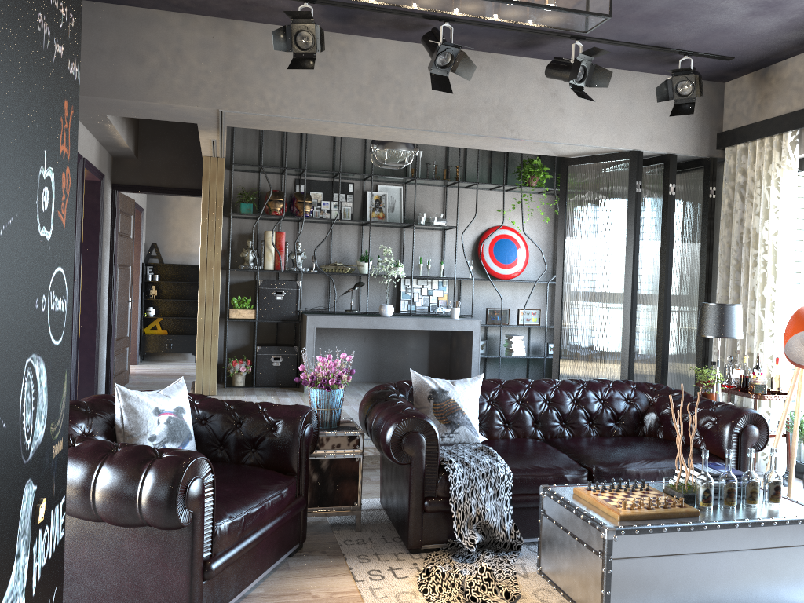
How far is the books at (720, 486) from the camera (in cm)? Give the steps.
Edges: (670, 480), (737, 483)
True span ~ 35.5 cm
Span in the image = sqrt((737 - 670)**2 + (483 - 480)**2) = 67 px
Focal length ~ 700 px
Depth = focal length * true span / span in the image = 700 * 35.5 / 67 = 370.9 cm
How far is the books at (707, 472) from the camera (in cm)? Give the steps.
Edges: (668, 481), (736, 475)
True span ~ 36.0 cm
Span in the image = sqrt((736 - 668)**2 + (481 - 475)**2) = 68 px
Depth = focal length * true span / span in the image = 700 * 36.0 / 68 = 370.6 cm
